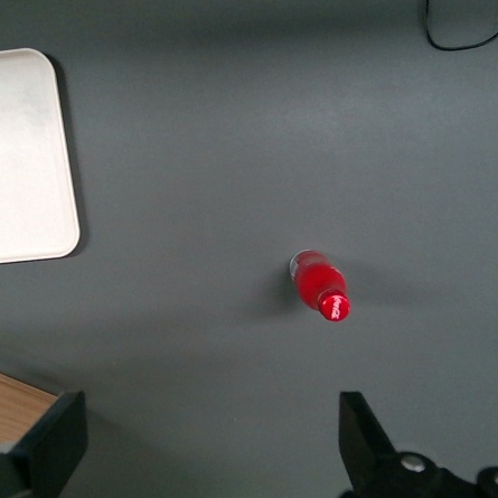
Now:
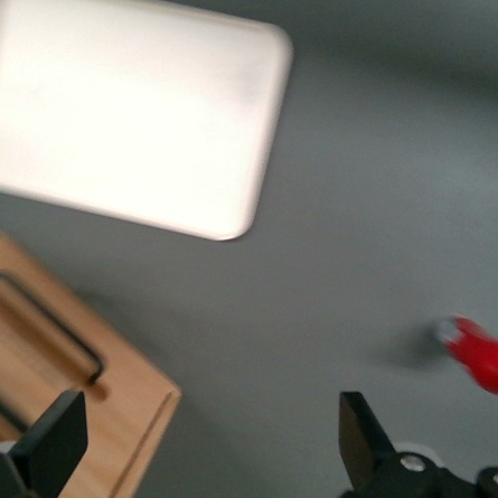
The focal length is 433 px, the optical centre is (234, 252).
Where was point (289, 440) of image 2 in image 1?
[198, 419]
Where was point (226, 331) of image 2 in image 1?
[102, 338]
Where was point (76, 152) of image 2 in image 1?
out of view
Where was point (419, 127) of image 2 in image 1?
[197, 91]
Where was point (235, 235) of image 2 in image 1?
[74, 246]
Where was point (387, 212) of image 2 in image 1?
[200, 178]
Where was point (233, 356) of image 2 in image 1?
[117, 358]
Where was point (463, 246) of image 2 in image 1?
[281, 185]
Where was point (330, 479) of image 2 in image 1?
[251, 442]
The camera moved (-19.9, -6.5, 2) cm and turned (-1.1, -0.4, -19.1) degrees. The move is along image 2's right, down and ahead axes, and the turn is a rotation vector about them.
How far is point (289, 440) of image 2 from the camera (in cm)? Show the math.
In image 1: (198, 419)
Lens distortion: small
With the camera's turn undone = (198, 419) rotated by (1.1, 0.4, 19.1) degrees = (150, 389)
Parallax in x = 150 − 289 = -139 px
Pixels from centre = 150 − 234 = -84 px
Depth = (focal length × move right − pixels from centre × move ahead) / parallax = (433 × (-19.9) − (-84) × 2) / (-139) = (-8616.7 − (-168)) / (-139) = -8448.7 / (-139) = 60.8 cm
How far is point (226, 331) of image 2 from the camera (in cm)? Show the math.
In image 1: (102, 338)
Lens distortion: small
With the camera's turn undone = (102, 338) rotated by (1.1, 0.4, 19.1) degrees = (86, 282)
Parallax in x = 86 − 226 = -140 px
Pixels from centre = 86 − 234 = -148 px
Depth = (focal length × move right − pixels from centre × move ahead) / parallax = (433 × (-19.9) − (-148) × 2) / (-140) = (-8616.7 − (-296)) / (-140) = -8320.7 / (-140) = 59.4 cm
